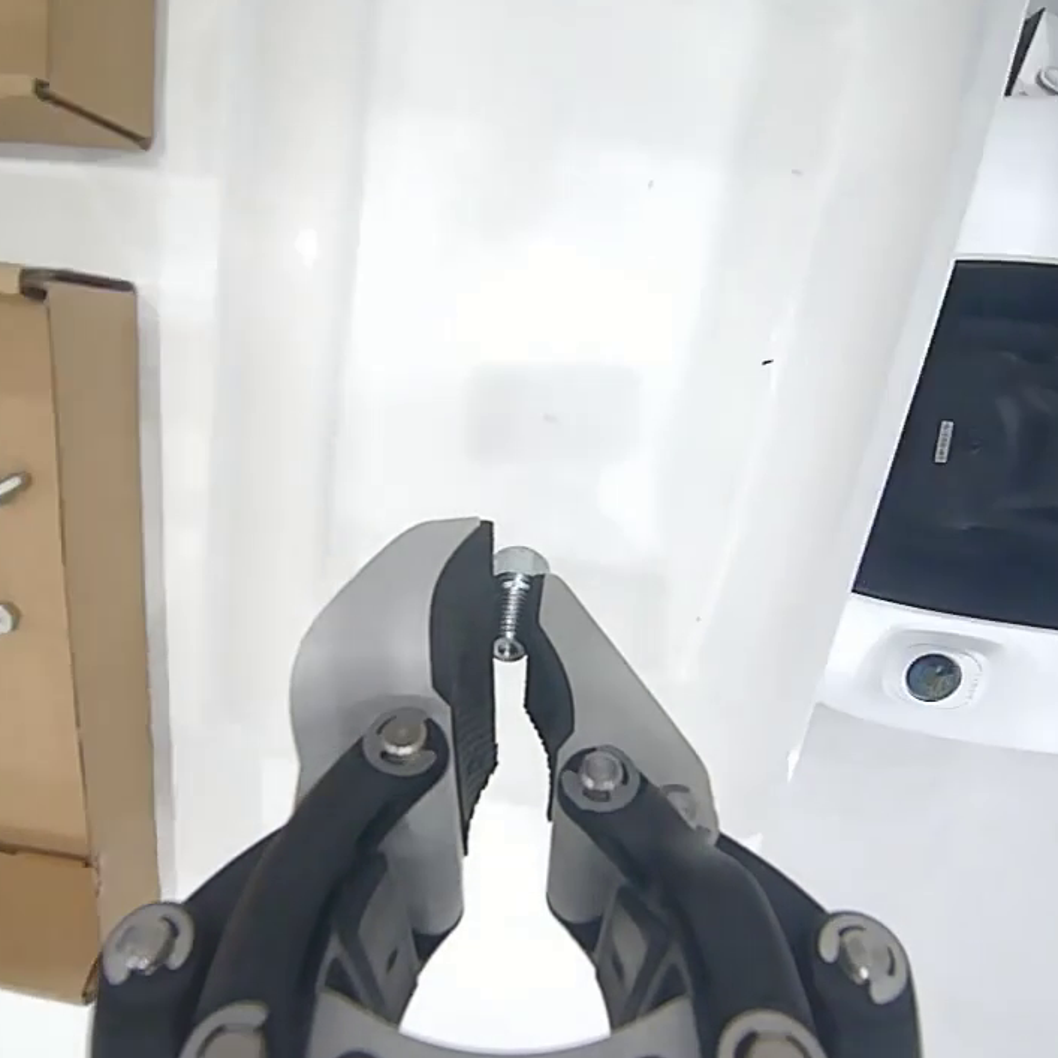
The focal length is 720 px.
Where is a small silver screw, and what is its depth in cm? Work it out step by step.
Position in the image: (518, 566)
Opposite edges: (519, 660), (521, 547)
Size in pixels = √((521 − 519)² + (660 − 547)²) = 113 px
True size ≈ 2.1 cm
Depth = focal length × true size / size in pixels = 720 × 2.1 / 113 = 13.4 cm
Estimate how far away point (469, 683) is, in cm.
11.8
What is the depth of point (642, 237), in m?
0.270
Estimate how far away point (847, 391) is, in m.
0.281
